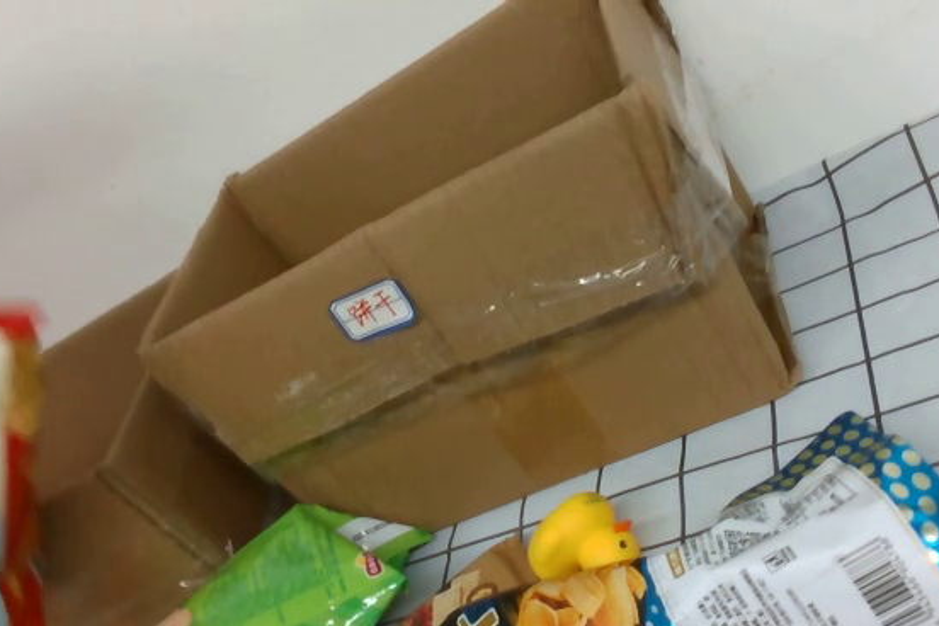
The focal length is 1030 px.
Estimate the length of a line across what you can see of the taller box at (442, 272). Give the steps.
Real size ≈ 24.4 cm
Endpoints: (358, 100), (547, 485)
Apparent size = √((547 - 358)² + (485 - 100)²) = 429 px
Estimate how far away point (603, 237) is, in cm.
44.1
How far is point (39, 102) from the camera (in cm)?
63.4
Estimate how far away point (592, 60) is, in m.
0.56
